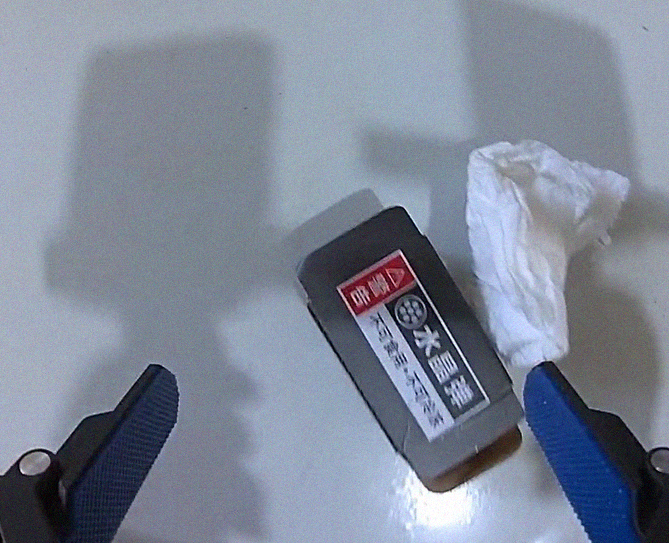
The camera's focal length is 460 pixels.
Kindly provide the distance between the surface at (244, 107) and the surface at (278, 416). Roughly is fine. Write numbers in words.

five inches

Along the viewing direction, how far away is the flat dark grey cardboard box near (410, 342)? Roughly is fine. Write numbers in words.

seven inches

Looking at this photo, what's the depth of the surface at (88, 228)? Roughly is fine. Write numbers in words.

seven inches

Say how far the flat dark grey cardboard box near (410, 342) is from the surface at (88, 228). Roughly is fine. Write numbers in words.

six inches

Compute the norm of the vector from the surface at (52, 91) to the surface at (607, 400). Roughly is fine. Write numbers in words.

thirteen inches

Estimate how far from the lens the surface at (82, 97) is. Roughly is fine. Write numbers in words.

eight inches

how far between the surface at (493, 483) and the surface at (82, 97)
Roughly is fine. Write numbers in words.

eleven inches

